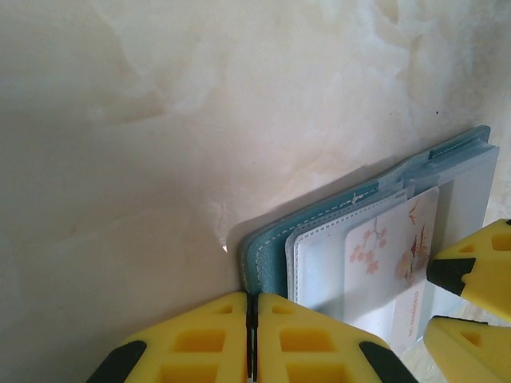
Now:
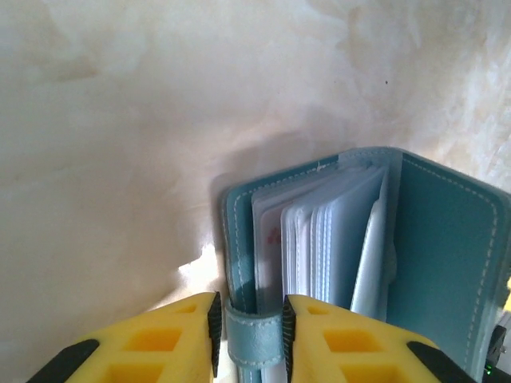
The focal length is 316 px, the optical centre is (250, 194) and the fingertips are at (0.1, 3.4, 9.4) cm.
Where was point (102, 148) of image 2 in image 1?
[162, 194]
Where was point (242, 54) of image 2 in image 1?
[308, 87]
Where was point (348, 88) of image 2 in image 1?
[402, 119]
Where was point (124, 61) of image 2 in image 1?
[193, 96]
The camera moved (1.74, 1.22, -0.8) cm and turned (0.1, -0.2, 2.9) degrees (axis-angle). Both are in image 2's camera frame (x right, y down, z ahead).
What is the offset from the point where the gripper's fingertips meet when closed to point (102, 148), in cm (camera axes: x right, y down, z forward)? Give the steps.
In image 1: (162, 194)
Lens distortion: small
Corrected for the turn = (162, 194) rotated by (-0.1, 0.2, -2.9) degrees = (163, 199)
Shift in x = 163 - 102 = 61 px
Pixels from centre = 163 - 250 = -87 px
Depth = (focal length * move right - pixels from centre * move ahead) / shift = (316 * 1.74 - (-87) * (-0.8)) / 61 = (549.84 - 69.6) / 61 = 480.24 / 61 = 7.9 cm
Right of the camera = (x - centre x) * depth / focal length = (102 - 250) * 7.9 / 316 = -3.7 cm
Down from the camera = (y - centre y) * depth / focal length = (148 - 194) * 7.9 / 316 = -1.2 cm
From the fingertips = (right, down, depth) - fingertips = (-3.7, -1.2, 7.9) - (0.1, 3.4, 9.4) = (-3.8, -4.6, -1.5) cm
Would closing now pinch that exact spot? no
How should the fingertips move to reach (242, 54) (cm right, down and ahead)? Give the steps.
In image 1: (308, 87)
Lens distortion: small
Corrected for the turn = (308, 87) rotated by (-0.1, 0.2, -2.9) degrees = (304, 85)
Shift in x = 304 - 242 = 62 px
Pixels from centre = 304 - 250 = 54 px
Depth = (focal length * move right - pixels from centre * move ahead) / shift = (316 * 1.74 - 54 * (-0.8)) / 62 = (549.84 - (-43.2)) / 62 = 593.04 / 62 = 9.6 cm
Right of the camera = (x - centre x) * depth / focal length = (242 - 250) * 9.6 / 316 = -0.2 cm
Down from the camera = (y - centre y) * depth / focal length = (54 - 194) * 9.6 / 316 = -4.3 cm
From the fingertips = (right, down, depth) - fingertips = (-0.2, -4.3, 9.6) - (0.1, 3.4, 9.4) = (-0.3, -7.7, 0.2) cm
Would closing now pinch that exact spot? no
